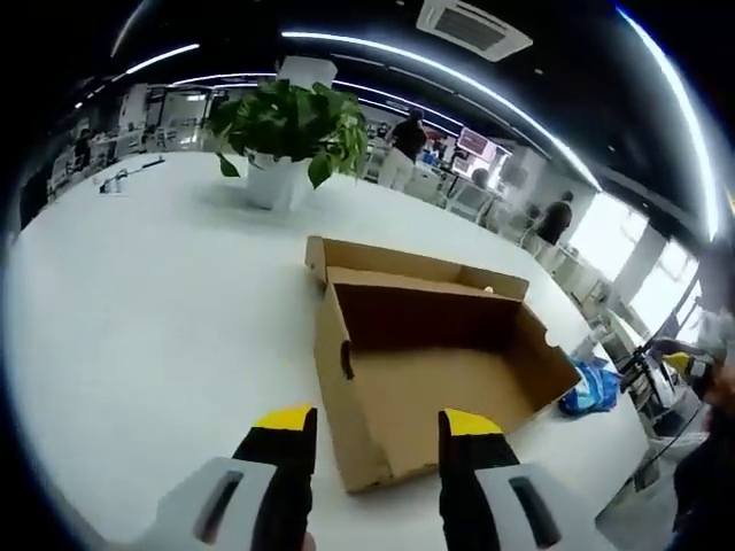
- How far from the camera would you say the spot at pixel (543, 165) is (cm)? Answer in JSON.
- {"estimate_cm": 391.2}
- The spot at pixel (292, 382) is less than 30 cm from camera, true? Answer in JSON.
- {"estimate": true}
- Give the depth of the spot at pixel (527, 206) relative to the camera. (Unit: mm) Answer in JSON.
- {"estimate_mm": 2483}
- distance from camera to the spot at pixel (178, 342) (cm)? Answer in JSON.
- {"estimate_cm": 18.3}
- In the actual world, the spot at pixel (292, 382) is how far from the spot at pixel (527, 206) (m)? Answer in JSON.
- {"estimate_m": 3.262}
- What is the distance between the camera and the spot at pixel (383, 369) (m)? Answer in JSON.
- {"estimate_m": 0.256}
